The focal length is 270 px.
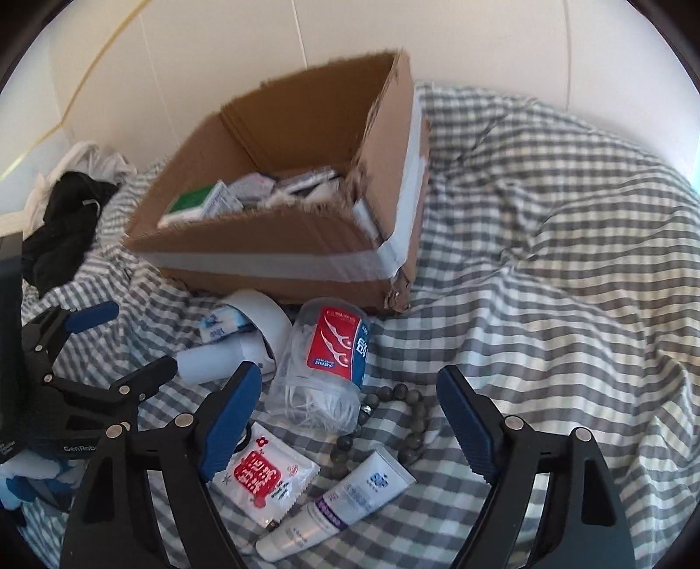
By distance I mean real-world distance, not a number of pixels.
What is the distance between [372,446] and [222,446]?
0.119 meters

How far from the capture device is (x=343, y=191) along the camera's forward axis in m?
0.106

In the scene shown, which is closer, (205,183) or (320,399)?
(320,399)

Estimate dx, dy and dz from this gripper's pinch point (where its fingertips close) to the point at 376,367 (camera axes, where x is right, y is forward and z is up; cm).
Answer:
(2.0, 7.0, -2.0)

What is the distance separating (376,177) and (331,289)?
0.084 metres

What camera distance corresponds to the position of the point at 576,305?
17.8 cm

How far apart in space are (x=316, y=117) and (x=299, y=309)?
0.233 m

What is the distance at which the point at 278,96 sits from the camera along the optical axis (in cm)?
24.9

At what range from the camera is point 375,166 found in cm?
11.4

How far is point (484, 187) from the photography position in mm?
245

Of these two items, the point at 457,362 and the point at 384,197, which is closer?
the point at 384,197

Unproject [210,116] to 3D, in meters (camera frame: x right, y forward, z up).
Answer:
(-0.180, 0.261, 0.230)

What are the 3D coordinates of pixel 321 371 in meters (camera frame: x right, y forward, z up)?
(-0.016, 0.160, -0.048)

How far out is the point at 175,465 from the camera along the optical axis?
4.9cm

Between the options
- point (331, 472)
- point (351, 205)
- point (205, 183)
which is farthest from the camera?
point (205, 183)

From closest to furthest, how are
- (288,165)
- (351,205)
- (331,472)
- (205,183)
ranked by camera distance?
(351,205) → (331,472) → (205,183) → (288,165)

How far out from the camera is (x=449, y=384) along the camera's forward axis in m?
0.090

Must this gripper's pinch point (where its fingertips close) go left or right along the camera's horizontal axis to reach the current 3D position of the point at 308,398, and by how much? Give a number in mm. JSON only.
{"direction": "left", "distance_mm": 26}

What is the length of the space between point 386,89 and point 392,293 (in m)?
0.131

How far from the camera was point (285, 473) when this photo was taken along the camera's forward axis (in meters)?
0.146

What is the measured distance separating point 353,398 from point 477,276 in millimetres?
151

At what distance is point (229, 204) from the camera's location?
237mm

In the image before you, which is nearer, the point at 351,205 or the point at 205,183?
the point at 351,205

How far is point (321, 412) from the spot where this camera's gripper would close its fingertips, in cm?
5.1

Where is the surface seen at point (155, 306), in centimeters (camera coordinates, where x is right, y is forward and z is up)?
(-24.0, 27.2, -1.6)

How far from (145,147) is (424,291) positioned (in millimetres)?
771

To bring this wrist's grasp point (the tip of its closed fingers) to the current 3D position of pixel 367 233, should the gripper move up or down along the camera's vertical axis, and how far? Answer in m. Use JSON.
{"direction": "up", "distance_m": 0.063}
